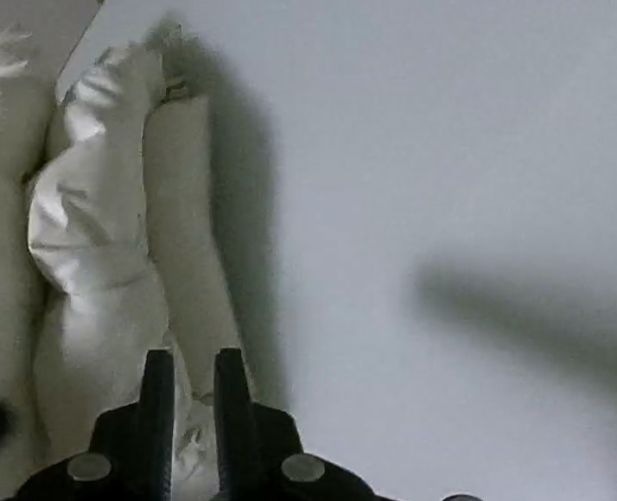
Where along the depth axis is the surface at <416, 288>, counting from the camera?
About 20 cm

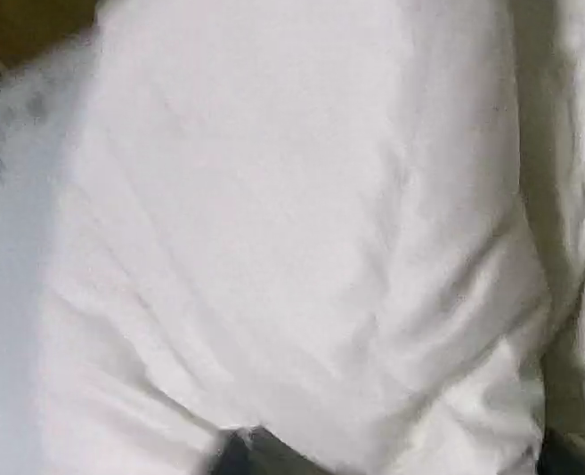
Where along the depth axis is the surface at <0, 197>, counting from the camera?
About 54 cm

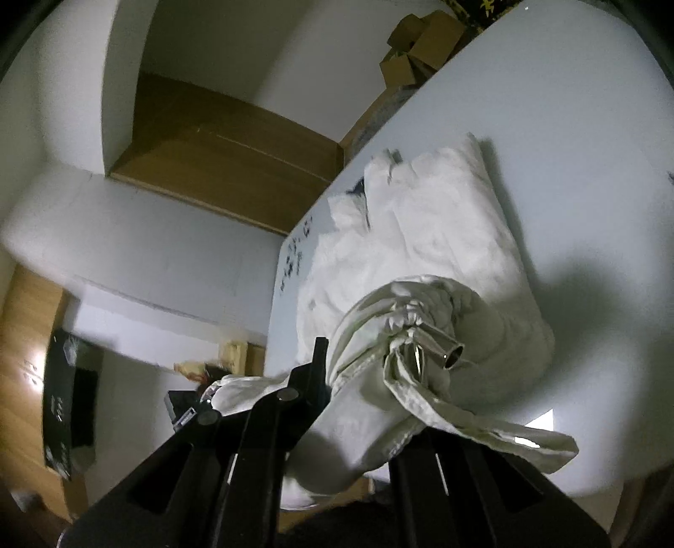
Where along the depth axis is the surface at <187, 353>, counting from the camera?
About 118 cm

